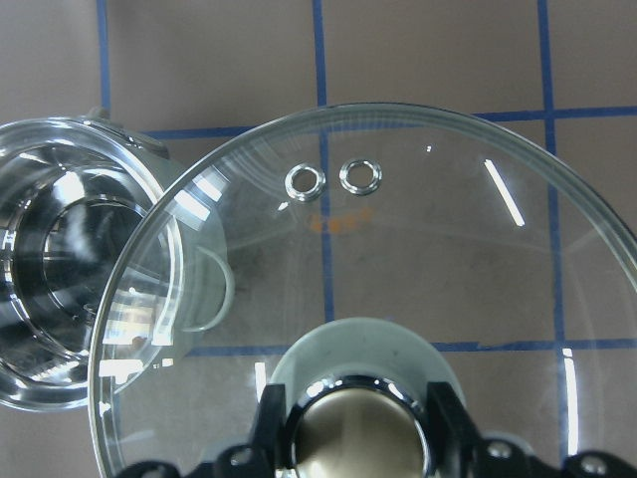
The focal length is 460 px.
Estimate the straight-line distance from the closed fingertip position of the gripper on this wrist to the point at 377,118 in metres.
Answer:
0.12

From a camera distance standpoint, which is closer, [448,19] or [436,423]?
[436,423]

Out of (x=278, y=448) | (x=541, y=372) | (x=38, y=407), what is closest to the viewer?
(x=278, y=448)

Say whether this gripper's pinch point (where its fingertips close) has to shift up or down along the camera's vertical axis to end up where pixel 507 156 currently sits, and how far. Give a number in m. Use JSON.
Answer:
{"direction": "up", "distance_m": 0.094}

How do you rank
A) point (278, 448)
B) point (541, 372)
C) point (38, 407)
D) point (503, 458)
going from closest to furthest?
point (503, 458) < point (278, 448) < point (38, 407) < point (541, 372)

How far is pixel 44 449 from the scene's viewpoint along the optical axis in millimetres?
512

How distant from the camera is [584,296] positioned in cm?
43.7

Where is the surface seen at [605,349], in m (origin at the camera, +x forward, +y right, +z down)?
(0.434, 0.267, 0.107)

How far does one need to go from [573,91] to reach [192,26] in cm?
41.4

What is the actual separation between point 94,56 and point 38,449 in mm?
446

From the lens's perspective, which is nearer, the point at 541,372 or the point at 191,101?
the point at 541,372

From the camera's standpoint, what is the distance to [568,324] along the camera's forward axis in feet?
1.58

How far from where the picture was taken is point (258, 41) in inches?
19.71

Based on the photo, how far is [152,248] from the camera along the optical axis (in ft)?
0.72

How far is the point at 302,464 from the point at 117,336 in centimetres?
12.7

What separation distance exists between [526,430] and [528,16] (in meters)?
0.43

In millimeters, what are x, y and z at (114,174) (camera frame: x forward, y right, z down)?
(428, -195, -57)

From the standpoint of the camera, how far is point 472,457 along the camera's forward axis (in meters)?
0.11

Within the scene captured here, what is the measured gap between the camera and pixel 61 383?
0.38 meters

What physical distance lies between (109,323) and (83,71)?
409mm

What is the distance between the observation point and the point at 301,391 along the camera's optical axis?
0.15 metres

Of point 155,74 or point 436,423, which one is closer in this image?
point 436,423

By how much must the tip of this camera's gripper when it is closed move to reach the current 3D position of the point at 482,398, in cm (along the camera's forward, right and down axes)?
(31.9, 15.3, 11.0)

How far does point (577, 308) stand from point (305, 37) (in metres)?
0.40

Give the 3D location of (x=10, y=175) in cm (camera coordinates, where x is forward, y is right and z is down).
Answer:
(40.7, -28.0, -5.4)

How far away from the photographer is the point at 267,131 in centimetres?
20.9

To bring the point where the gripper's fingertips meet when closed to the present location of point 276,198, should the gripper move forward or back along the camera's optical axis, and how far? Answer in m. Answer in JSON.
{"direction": "forward", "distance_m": 0.071}
